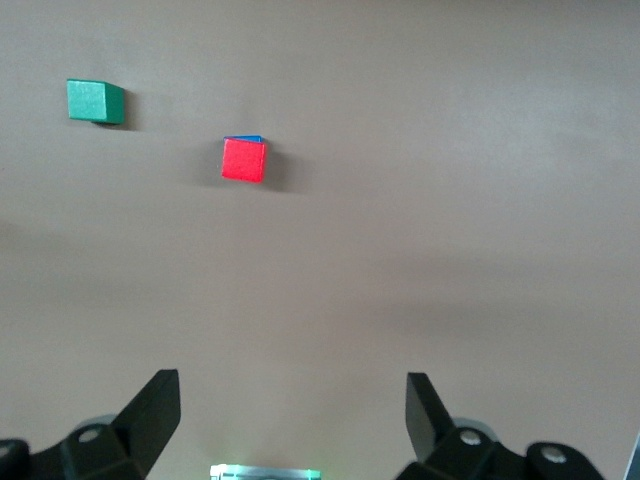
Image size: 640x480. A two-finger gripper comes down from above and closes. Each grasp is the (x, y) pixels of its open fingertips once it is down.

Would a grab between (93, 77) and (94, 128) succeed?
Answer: Yes

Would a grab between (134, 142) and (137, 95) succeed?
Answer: No

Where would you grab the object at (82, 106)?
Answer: [[97, 126], [98, 79]]

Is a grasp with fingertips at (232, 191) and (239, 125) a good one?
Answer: Yes

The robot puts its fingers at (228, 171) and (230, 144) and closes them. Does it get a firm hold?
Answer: No

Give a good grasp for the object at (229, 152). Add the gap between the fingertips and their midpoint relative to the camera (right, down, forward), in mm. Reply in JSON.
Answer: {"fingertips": [[220, 155], [274, 164]], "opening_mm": 72, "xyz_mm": [-99, -108, 513]}

